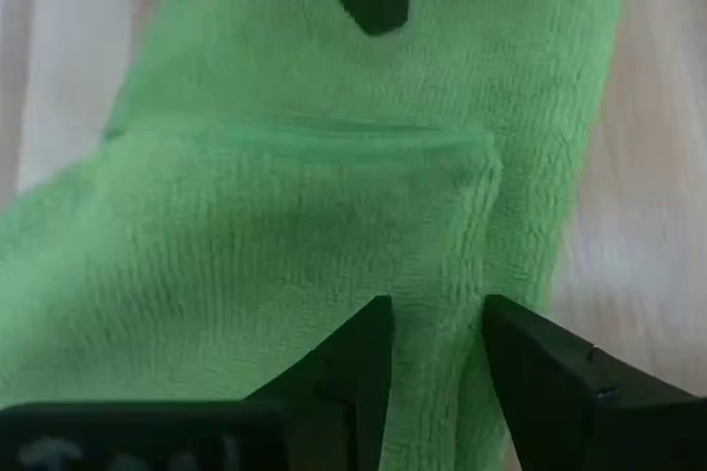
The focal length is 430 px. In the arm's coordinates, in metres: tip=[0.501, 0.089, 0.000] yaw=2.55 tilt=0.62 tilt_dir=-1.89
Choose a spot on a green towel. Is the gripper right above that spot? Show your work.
Green towel: pixel (469, 262)
Spot straight below the gripper: (438, 309)
Error right in the image: about 0.009 m
Error up in the image: about 0.012 m
Image right, in the arm's axes = (cos(yaw), sin(yaw)) = (cos(2.55), sin(2.55)) = (-0.830, 0.558)
Image up, in the arm's axes = (-sin(yaw), cos(yaw)) = (-0.558, -0.830)
Move = error right * image right + error up * image up = 0.009 * (-0.830, 0.558) + 0.012 * (-0.558, -0.830) = (-0.014, -0.005) m
Target = tip + move = (0.501, 0.089) + (-0.014, -0.005) = (0.487, 0.084) m
Length of the move = sqrt((-0.014)^2 + (-0.005)^2) = 0.015 m
Lined up (within 0.02 m)? 0.015 < 0.02, so yes
